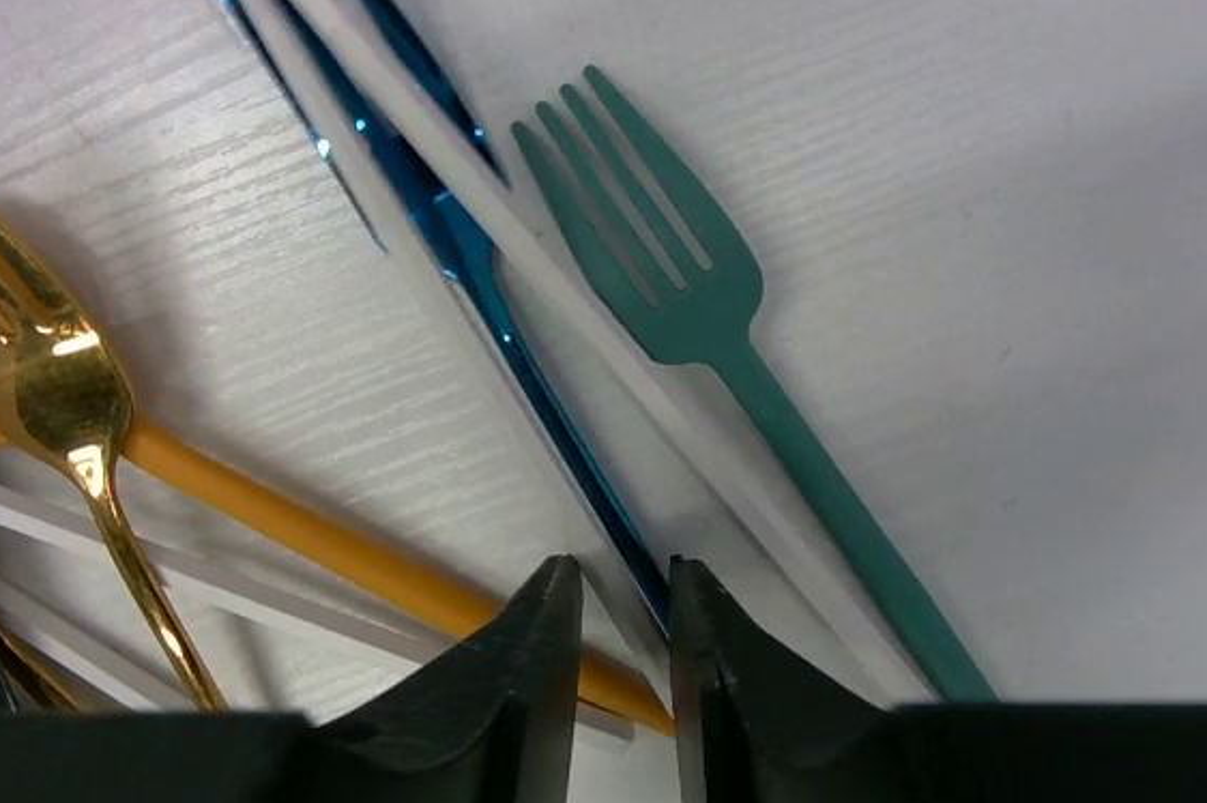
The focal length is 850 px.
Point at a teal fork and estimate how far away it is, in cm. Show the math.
Pixel: (699, 316)
Edge pixels: (547, 104), (987, 681)
Size in the image = √((987 − 547)² + (681 − 104)²) = 726 px
True size ≈ 12.9 cm
Depth = focal length × true size ÷ size in the image = 850 × 12.9 ÷ 726 = 15.1 cm
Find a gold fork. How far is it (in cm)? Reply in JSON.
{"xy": [20, 342], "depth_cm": 13.1}
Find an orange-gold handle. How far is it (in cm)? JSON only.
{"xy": [402, 580], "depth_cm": 14.9}
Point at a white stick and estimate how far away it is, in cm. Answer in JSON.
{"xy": [379, 74], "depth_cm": 12.4}
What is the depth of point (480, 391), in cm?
14.4
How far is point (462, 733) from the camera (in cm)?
7.2
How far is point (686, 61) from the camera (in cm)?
13.0
